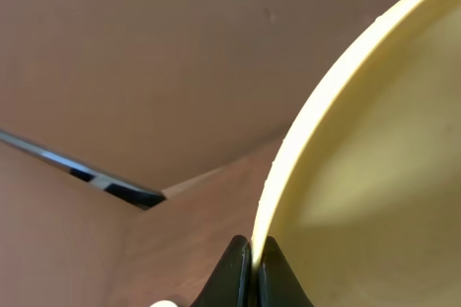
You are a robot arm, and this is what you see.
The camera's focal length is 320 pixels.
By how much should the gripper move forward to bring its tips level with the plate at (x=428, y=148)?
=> roughly 1.3 cm
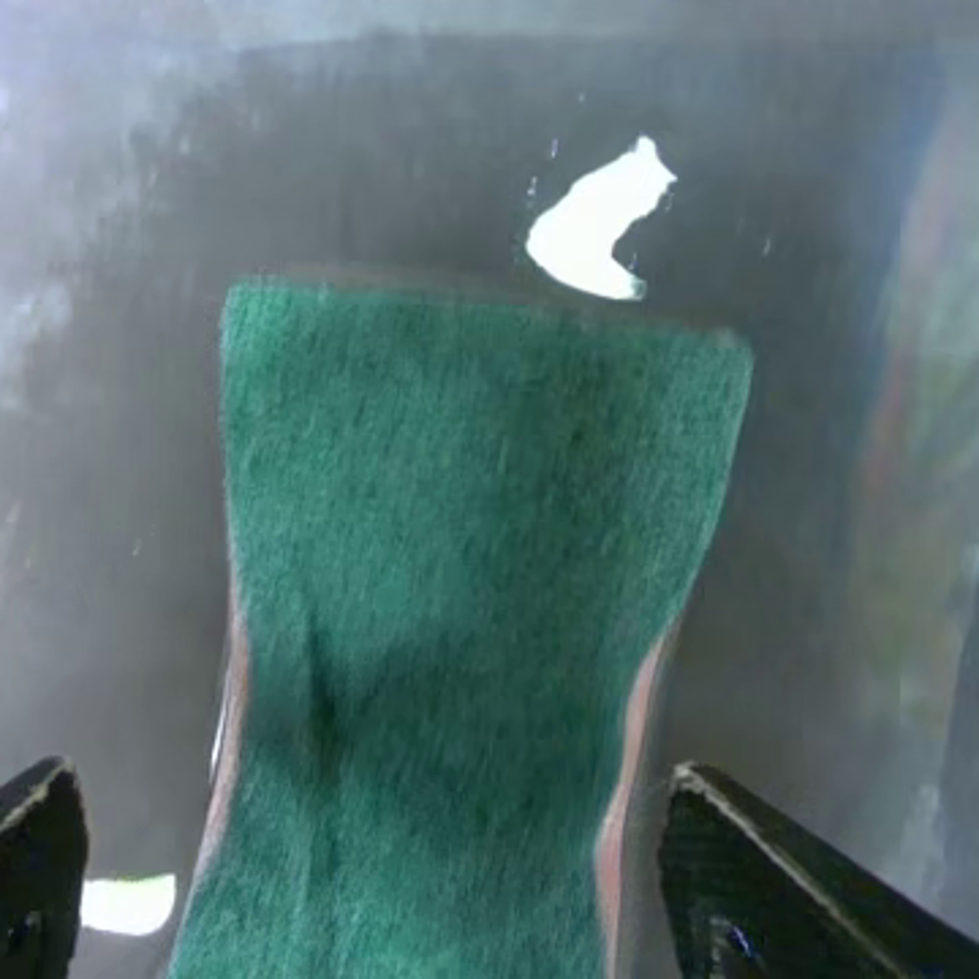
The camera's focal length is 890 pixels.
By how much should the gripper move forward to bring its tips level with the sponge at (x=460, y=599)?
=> roughly 0.7 cm
